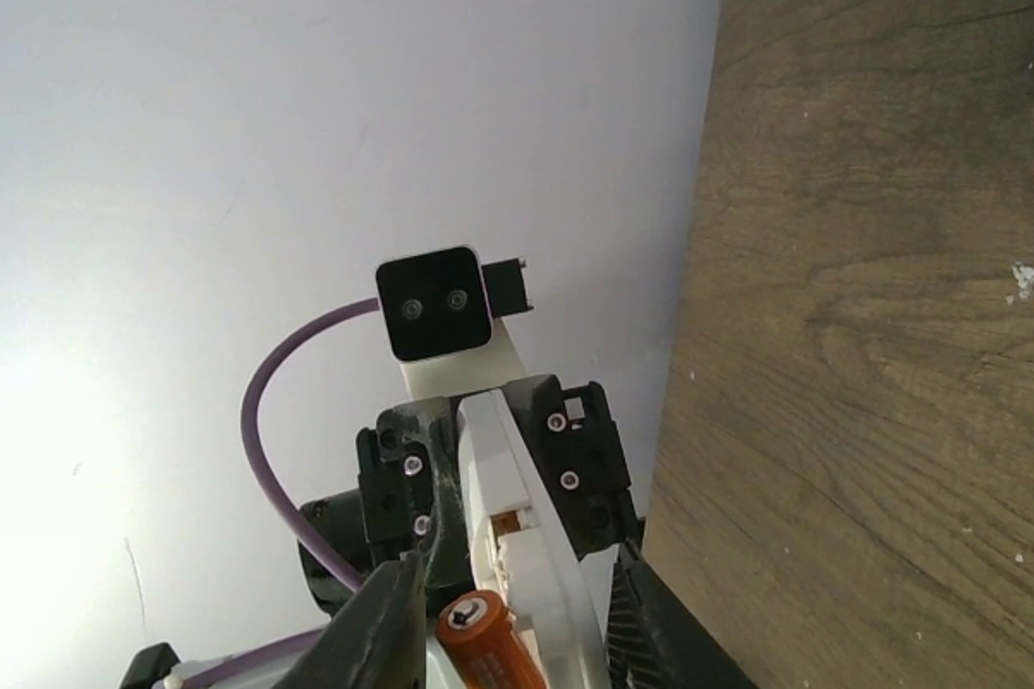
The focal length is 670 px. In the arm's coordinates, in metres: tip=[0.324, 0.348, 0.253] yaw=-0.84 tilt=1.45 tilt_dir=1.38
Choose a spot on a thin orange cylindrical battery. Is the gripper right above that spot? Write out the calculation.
Thin orange cylindrical battery: at (497, 669)
Where the gripper would land: (547, 603)
Offset right in the picture ~ 0.000 m
Offset up in the picture ~ -0.008 m
Picture right, in the arm's axes = (cos(yaw), sin(yaw)) = (cos(-0.84), sin(-0.84)) = (0.667, -0.745)
Picture up, in the arm's axes = (-sin(yaw), cos(yaw)) = (0.745, 0.667)
Move = offset right * picture right + offset up * picture up = 0.000 * (0.667, -0.745) + (-0.008) * (0.745, 0.667) = (-0.006, -0.005) m
New position = tip + move = (0.324, 0.348) + (-0.006, -0.005) = (0.318, 0.343) m
Distance to move = sqrt((-0.006)**2 + (-0.005)**2) = 0.008 m
Lined up (within 0.02 m)? 0.008 < 0.02, so yes
